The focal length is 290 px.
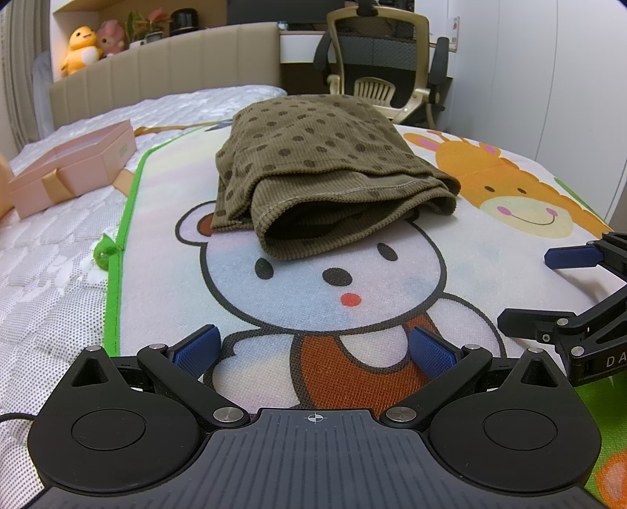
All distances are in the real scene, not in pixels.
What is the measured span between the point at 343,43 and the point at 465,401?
4.733 ft

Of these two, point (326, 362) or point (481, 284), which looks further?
point (481, 284)

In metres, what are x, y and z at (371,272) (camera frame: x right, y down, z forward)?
(0.039, 0.009, 0.207)

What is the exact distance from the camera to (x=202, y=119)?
612mm

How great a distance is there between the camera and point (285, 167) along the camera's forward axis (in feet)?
0.733

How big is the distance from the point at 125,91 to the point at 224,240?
1493mm

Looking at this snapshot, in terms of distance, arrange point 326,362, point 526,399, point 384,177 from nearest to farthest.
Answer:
1. point 526,399
2. point 326,362
3. point 384,177

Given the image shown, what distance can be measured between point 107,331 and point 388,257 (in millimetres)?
206

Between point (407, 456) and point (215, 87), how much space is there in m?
1.475

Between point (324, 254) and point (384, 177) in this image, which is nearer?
point (324, 254)

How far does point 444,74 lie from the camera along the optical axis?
0.881 m

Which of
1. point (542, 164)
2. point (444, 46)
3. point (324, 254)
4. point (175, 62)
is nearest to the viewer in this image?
point (324, 254)

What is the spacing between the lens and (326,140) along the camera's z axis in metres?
0.265

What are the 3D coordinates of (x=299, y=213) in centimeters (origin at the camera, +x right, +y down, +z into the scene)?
(-1.3, -3.6, 22.6)

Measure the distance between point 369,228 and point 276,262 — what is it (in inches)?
2.99

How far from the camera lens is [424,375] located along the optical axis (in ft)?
0.474

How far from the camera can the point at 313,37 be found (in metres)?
1.093

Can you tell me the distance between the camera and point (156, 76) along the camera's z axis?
1.066m

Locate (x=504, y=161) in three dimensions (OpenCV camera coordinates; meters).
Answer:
(0.309, -0.162, 0.395)

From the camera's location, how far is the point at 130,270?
0.649 feet

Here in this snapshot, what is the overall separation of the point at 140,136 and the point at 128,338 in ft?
1.908

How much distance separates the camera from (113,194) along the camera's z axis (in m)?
0.314

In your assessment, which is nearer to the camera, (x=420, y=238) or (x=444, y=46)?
(x=420, y=238)
